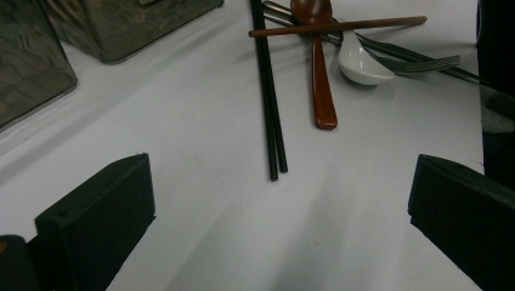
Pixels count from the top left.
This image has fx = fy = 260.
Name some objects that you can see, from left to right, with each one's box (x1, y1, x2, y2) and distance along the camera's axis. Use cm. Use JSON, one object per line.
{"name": "translucent plastic container", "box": [0, 0, 77, 130], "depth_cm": 14.9}
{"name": "translucent plastic container", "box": [44, 0, 223, 63], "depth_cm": 17.8}
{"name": "black chopstick", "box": [250, 0, 288, 181], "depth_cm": 17.5}
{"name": "metal fork", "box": [264, 1, 460, 76], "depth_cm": 27.4}
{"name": "brown wooden spoon", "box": [290, 0, 338, 130], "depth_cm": 24.7}
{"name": "white ceramic spoon", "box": [338, 30, 395, 85], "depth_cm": 21.9}

